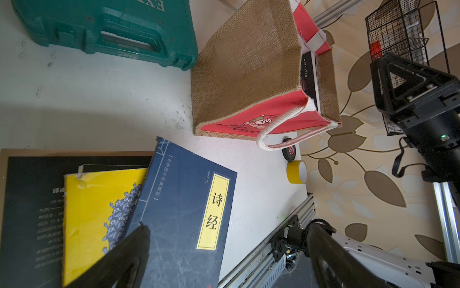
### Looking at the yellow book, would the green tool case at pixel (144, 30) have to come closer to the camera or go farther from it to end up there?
closer

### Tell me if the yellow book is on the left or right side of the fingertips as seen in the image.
left

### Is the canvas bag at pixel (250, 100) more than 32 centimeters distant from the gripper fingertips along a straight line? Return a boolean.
false

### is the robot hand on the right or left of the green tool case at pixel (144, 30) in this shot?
right

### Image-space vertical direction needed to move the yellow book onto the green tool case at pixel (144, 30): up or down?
up

